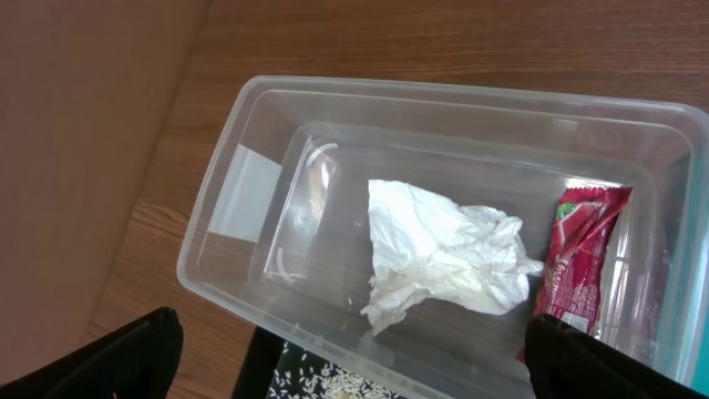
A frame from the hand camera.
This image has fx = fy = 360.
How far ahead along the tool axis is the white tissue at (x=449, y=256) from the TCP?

15.4 cm

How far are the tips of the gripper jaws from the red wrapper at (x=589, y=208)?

23.2 cm

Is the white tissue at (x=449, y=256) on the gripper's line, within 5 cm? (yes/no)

no

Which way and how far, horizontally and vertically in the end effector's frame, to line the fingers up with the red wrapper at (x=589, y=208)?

16.7 cm right; 4.5 cm down

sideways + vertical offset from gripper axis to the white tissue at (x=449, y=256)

7.1 cm right; 8.5 cm down

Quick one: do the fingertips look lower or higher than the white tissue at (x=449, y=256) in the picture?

lower

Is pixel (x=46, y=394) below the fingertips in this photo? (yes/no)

yes

